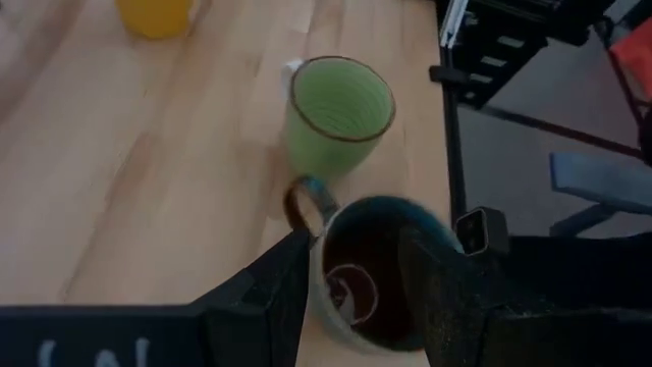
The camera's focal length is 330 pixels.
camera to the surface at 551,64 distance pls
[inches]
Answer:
89.9
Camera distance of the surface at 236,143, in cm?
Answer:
34.3
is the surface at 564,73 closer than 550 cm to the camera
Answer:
yes
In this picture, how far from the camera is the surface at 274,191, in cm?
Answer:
33.1
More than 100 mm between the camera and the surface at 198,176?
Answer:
yes
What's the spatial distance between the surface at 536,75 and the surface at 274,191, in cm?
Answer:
244.9
